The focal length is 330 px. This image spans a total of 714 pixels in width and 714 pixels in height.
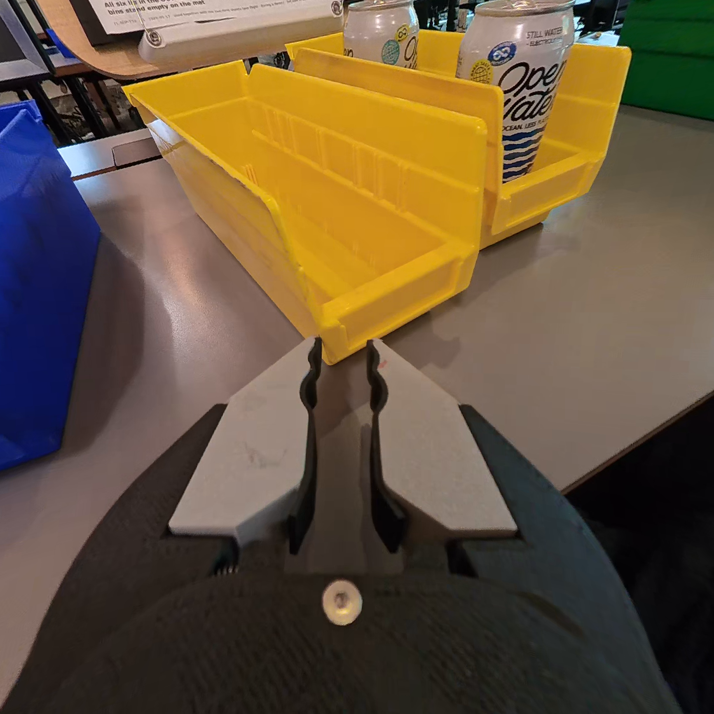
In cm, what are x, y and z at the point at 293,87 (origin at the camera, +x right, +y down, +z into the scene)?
(-4.6, -19.1, 24.4)

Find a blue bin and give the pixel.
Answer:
(5, 275)

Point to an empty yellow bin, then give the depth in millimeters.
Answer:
[378,232], 226 millimeters

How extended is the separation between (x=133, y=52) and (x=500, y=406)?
0.447 metres

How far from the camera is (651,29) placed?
1.321 feet

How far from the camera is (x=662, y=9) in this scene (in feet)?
1.273

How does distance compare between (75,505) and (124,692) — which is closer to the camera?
(124,692)

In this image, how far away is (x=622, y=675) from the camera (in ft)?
0.149

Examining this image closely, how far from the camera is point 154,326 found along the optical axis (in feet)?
0.766

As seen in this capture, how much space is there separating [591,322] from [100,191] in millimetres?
527

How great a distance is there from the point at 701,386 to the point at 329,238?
25.2 cm

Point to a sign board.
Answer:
[216,5]

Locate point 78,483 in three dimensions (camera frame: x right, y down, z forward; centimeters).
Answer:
(-14.0, 6.4, 15.8)

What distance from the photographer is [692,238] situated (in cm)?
25.7

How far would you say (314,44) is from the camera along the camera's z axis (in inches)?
13.69

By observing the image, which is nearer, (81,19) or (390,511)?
(390,511)

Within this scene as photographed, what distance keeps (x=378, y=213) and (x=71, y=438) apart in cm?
22.4

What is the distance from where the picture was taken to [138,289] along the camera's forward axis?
26.4 centimetres

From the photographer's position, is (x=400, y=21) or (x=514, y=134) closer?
(x=514, y=134)

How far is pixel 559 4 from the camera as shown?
19.3 centimetres
